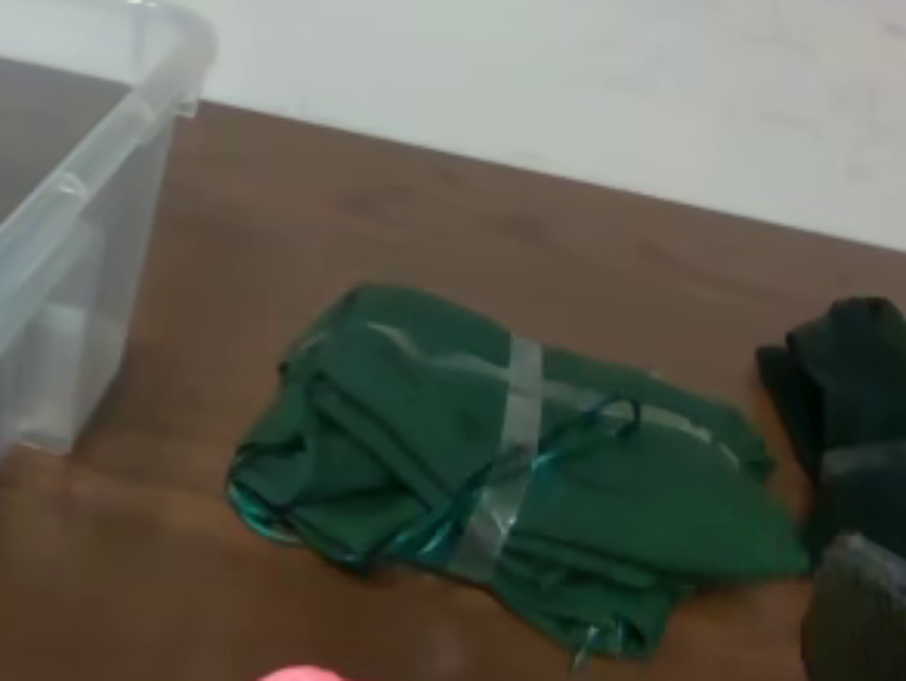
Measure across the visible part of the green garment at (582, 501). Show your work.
Real size ≈ 16.6 cm
Endpoints: (281, 393), (784, 575)
Apparent size = √((784 - 281)² + (575 - 393)²) = 535 px
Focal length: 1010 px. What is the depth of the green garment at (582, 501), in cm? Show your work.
Distance from the camera = focal length · real size / apparent size = 1010 · 16.6 / 535 = 31.3 cm
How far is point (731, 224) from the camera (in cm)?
61.1
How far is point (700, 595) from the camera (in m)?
0.344
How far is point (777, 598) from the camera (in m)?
0.349
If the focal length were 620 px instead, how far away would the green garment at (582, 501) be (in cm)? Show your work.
Distance from the camera = focal length · real size / apparent size = 620 · 16.6 / 535 = 19.2 cm
